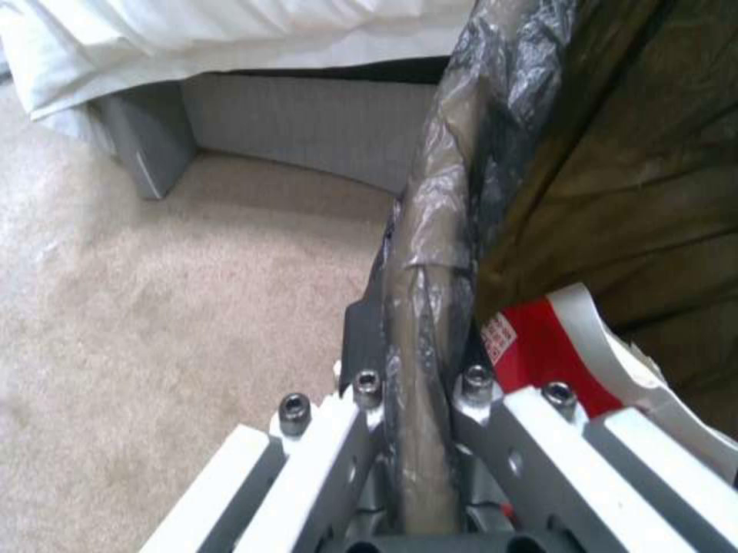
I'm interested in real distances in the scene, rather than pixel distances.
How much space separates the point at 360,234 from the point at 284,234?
13.6 cm

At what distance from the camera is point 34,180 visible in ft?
2.774

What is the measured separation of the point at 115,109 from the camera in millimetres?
651

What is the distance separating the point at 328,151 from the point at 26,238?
1.999 ft

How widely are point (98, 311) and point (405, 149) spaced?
54.6 centimetres

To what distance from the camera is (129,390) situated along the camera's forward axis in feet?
1.700

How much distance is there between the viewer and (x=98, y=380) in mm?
533

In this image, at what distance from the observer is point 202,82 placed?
2.437 feet

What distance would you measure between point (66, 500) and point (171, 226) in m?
0.383

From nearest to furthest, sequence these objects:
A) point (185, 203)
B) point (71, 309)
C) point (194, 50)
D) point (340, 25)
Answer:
point (340, 25)
point (194, 50)
point (71, 309)
point (185, 203)

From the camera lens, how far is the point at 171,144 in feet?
2.507

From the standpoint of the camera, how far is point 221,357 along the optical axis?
0.534 metres

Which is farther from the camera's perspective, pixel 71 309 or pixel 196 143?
pixel 196 143

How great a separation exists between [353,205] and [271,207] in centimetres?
15.6

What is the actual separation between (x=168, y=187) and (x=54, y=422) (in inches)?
15.49

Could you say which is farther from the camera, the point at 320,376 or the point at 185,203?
the point at 185,203

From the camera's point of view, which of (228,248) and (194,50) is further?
(228,248)

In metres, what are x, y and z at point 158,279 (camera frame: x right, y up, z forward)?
(-0.357, 0.000, 0.634)

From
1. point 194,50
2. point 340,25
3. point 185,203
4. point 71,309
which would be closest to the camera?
point 340,25

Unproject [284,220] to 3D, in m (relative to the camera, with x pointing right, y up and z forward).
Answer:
(-0.155, 0.083, 0.692)

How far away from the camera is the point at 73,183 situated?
0.828m

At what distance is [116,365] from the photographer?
54.4 cm

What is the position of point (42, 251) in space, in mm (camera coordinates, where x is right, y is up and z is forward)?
(-621, 41, 705)
